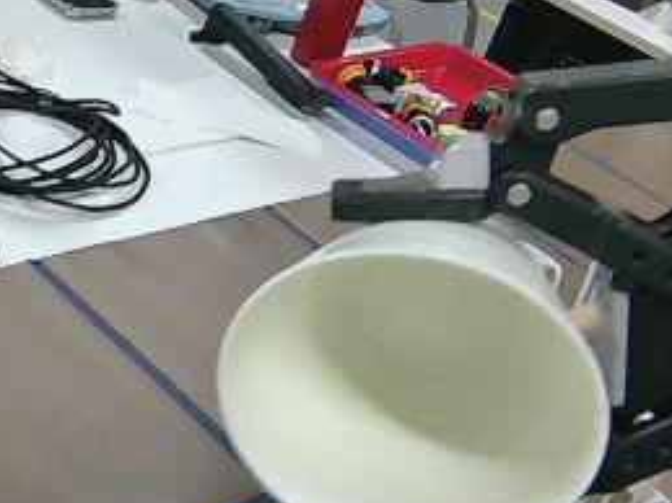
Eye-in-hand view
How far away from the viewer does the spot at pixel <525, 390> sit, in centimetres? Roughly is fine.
32 centimetres
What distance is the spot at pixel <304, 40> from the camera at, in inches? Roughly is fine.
58 inches
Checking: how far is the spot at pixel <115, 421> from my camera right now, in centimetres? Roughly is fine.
70 centimetres
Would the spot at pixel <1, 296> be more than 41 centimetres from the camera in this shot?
yes
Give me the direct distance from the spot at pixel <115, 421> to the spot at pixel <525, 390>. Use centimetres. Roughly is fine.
42 centimetres
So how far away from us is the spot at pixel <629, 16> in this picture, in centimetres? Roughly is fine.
218 centimetres
